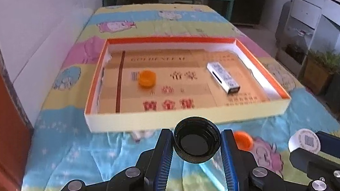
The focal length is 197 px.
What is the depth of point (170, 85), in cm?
32.2
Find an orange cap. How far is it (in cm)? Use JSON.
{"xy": [147, 78], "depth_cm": 31.0}
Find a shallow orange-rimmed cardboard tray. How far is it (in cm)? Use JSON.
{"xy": [143, 95], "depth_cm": 29.6}
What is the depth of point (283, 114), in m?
0.308
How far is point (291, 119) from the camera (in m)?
0.302
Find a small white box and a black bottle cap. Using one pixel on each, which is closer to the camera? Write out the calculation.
Small white box: pixel (223, 78), depth ≈ 34.5 cm
Black bottle cap: pixel (197, 146), depth ≈ 12.4 cm
Comparison: 12.4 < 34.5
Answer: black bottle cap
